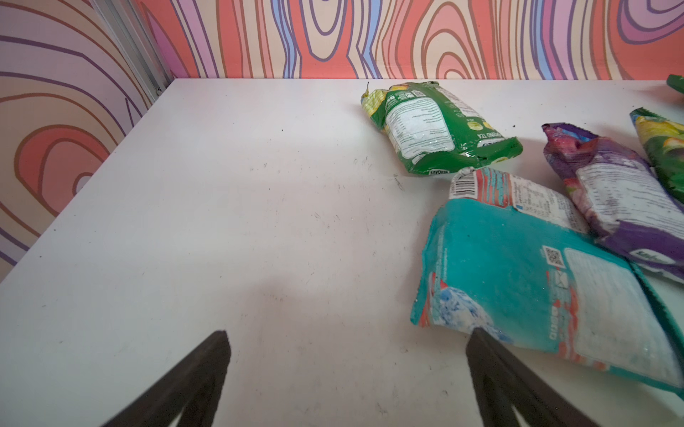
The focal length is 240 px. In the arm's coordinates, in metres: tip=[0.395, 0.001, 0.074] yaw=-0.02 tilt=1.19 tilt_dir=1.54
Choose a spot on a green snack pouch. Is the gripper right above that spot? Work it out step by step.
Green snack pouch: at (442, 138)
Where the gripper would land: (340, 374)
Offset right in the picture ≈ 0.096 m
Offset up in the picture ≈ 0.173 m
Picture right, in the arm's axes = (cos(yaw), sin(yaw)) = (cos(-0.02), sin(-0.02)) = (1.000, -0.020)
Picture up, in the arm's axes = (-sin(yaw), cos(yaw)) = (0.020, 1.000)
Move = offset right · picture right + offset up · picture up = 0.096 · (1.000, -0.020) + 0.173 · (0.020, 1.000) = (0.099, 0.171) m
Target = tip + move = (0.395, 0.001) + (0.099, 0.171) = (0.494, 0.172) m
Length of the move = √(0.099² + 0.171²) = 0.198 m
Lined up (within 0.02 m)? 0.198 ≥ 0.02, so no
